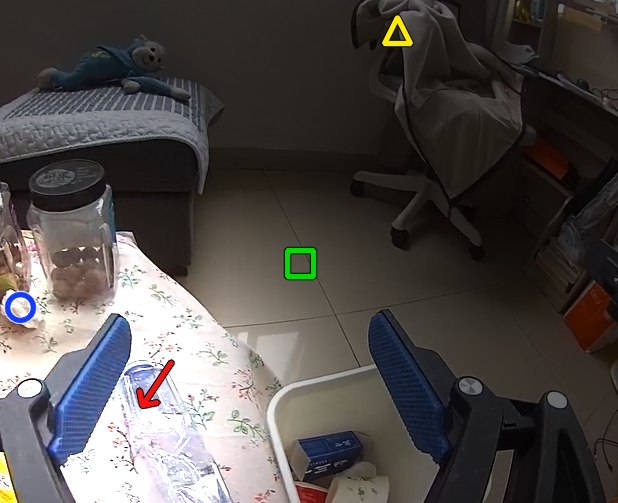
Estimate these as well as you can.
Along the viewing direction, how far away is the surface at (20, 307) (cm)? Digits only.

28.4

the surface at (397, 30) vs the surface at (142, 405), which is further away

surface at (397, 30)

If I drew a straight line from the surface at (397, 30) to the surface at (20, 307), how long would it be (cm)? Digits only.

114.8

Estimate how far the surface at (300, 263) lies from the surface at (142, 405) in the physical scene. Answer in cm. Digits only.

71.1

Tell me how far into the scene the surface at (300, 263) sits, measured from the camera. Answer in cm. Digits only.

94.4

